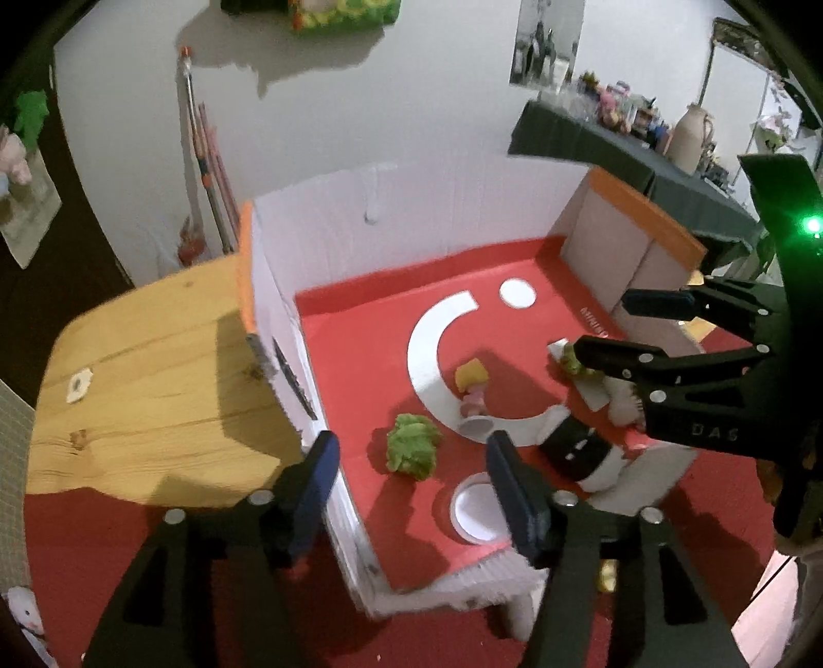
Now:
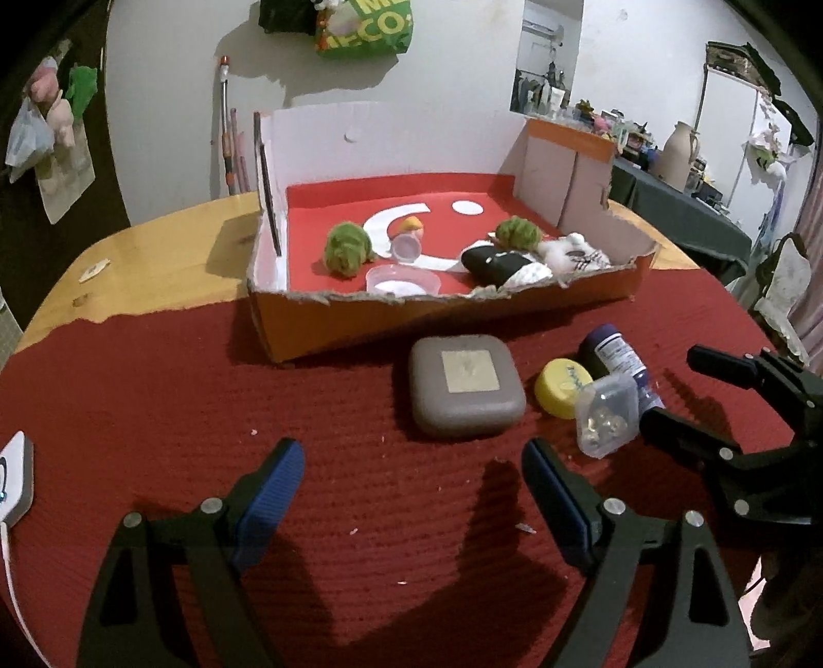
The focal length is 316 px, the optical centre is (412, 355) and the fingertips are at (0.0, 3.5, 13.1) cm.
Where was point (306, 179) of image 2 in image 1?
[319, 281]
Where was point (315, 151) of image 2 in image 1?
[327, 241]
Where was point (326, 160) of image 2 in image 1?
[343, 250]
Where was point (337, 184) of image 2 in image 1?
[360, 281]
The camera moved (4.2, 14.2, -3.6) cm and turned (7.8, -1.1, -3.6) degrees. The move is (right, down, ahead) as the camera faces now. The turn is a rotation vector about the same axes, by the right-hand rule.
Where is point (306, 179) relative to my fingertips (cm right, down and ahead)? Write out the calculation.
Match in image 1: (319, 281)
Lens distortion: too large to triangulate
Estimated depth ≈ 25.8 cm
Right of the camera ≈ -10.2 cm
Down from the camera ≈ -17.0 cm
Offset = (right, down, depth) − fingertips = (-10.2, -17.0, 25.8) − (0.0, 3.5, 13.1) = (-10.2, -20.5, 12.7) cm
Would closing now pinch that exact spot? no
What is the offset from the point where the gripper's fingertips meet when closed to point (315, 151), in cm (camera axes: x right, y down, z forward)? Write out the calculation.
Match in image 1: (327, 241)
Lens distortion: too large to triangulate
Estimated depth ≈ 24.2 cm
Right of the camera ≈ -9.2 cm
Down from the camera ≈ -19.2 cm
Offset = (right, down, depth) − fingertips = (-9.2, -19.2, 24.2) − (0.0, 3.5, 13.1) = (-9.2, -22.7, 11.1) cm
Would closing now pinch that exact spot? no
